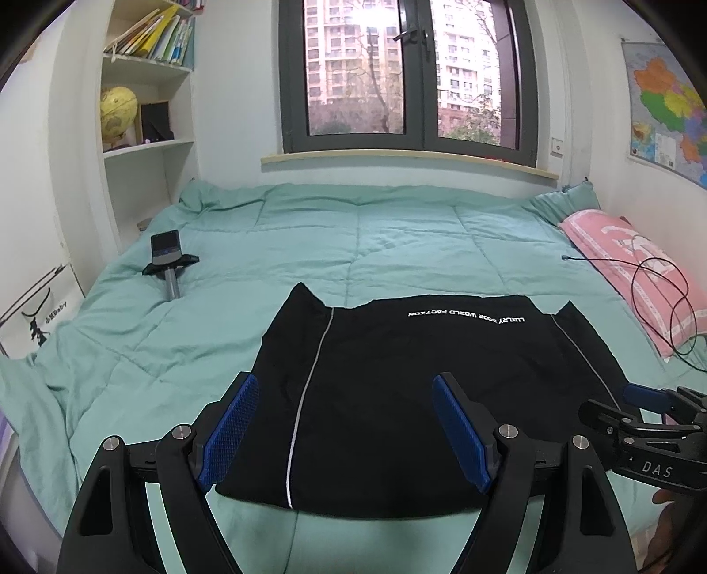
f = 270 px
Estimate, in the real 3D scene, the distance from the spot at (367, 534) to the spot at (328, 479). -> Approximately 7.2 centimeters
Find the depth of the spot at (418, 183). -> Approximately 102.1 centimeters
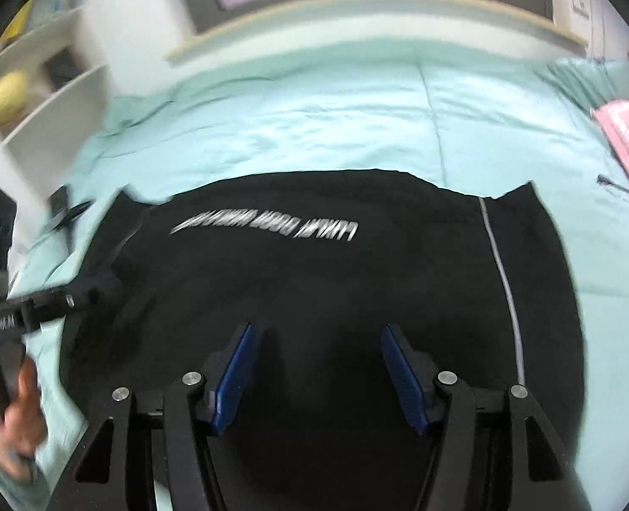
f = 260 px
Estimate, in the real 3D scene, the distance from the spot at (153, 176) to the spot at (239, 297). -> Approximately 45.6 centimeters
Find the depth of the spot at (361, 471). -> Approximately 7.7 centimeters
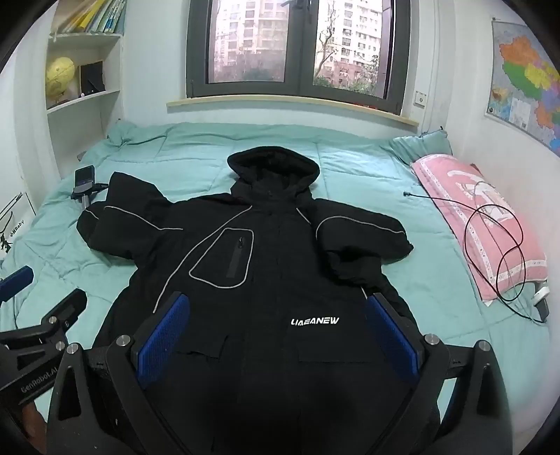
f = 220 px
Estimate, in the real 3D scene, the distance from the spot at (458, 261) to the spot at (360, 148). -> Approximately 67.1 centimeters
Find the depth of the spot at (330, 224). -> Approximately 40.1 centimeters
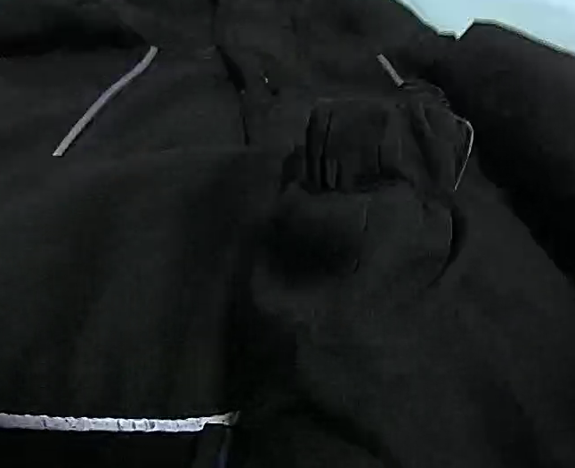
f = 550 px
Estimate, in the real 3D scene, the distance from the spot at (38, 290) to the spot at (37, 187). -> Approximately 3.9 centimeters
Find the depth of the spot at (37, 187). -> Approximately 15.2 centimeters
